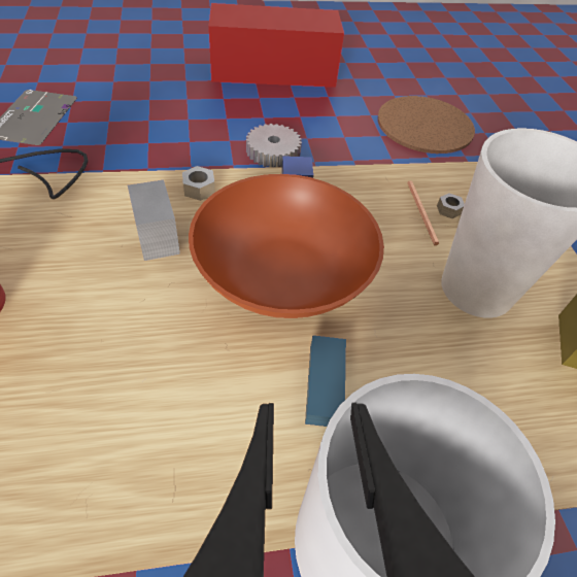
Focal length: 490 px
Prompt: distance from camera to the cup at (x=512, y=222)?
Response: ~0.279 m.

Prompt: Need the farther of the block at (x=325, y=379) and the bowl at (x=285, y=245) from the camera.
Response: The bowl.

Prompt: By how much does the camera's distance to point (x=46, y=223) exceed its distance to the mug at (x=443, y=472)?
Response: ~0.135 m.

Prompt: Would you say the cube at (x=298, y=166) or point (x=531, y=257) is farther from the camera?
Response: The cube at (x=298, y=166).

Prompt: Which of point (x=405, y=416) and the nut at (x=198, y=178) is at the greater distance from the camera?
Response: The nut at (x=198, y=178).

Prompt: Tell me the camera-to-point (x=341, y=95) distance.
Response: ~0.540 m.

